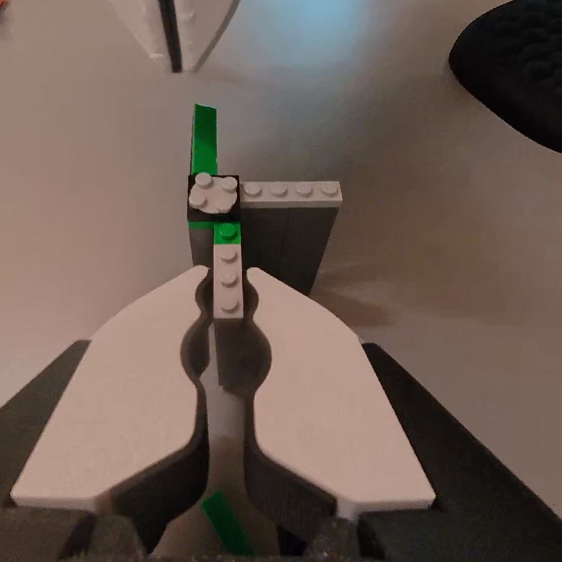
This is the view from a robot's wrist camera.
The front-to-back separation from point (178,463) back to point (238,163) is 165 millimeters.
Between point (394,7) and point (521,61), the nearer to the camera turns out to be point (521,61).
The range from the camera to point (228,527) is 137 millimeters.
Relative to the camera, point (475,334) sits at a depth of 191 millimeters.
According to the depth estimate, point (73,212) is 202 millimeters from the camera.
